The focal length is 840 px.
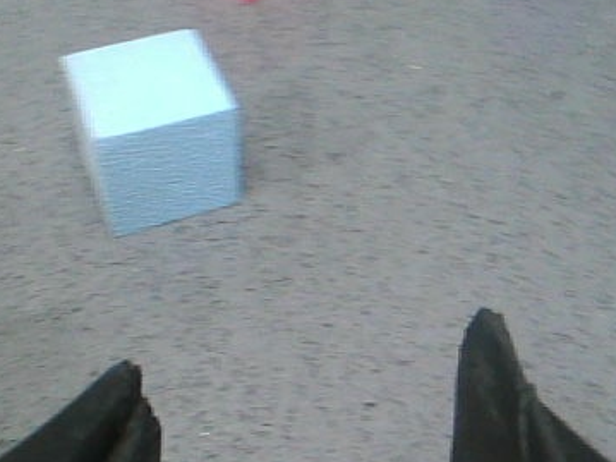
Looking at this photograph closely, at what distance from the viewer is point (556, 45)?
0.48 metres

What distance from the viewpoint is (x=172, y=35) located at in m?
0.38

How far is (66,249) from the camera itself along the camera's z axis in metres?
0.37

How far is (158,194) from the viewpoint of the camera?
0.37m

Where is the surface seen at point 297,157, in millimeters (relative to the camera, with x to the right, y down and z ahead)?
(-5, -37, 416)

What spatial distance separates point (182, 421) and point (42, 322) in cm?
7.7

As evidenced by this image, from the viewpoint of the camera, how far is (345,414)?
0.32 metres

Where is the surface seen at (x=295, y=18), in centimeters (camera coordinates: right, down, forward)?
(-0.7, -12.5, 49.8)

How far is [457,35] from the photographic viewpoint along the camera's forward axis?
488 mm

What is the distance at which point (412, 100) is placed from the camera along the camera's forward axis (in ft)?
1.47

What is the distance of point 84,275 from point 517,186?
0.673ft

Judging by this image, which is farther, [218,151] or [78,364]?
[218,151]

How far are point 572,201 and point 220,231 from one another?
6.55 inches

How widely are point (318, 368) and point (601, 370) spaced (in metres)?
0.11

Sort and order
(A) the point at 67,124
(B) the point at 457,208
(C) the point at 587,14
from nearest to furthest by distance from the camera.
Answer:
(B) the point at 457,208
(A) the point at 67,124
(C) the point at 587,14

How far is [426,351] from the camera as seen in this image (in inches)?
13.41

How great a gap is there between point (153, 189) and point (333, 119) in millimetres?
114

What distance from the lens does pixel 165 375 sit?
0.33 metres

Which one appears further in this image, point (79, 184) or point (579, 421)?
point (79, 184)

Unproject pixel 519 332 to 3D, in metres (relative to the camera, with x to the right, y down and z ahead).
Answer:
(0.087, 0.042, 0.347)

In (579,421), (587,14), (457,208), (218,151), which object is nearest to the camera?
(579,421)

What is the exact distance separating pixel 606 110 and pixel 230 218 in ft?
0.69

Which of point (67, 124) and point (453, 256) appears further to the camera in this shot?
point (67, 124)
